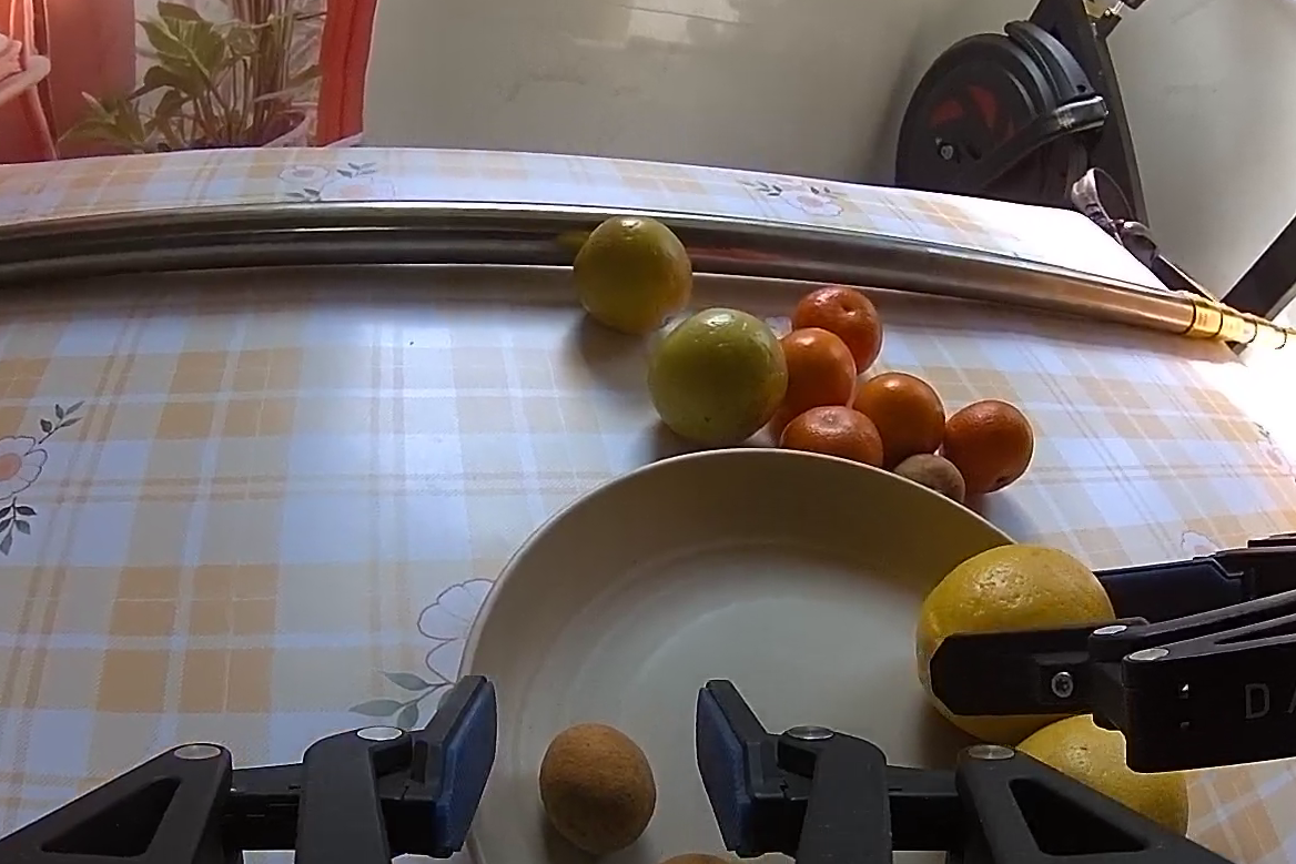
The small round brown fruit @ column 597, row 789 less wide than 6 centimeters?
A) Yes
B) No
A
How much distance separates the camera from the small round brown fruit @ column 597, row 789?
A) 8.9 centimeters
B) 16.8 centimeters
B
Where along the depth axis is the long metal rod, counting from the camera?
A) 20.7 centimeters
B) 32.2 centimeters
B
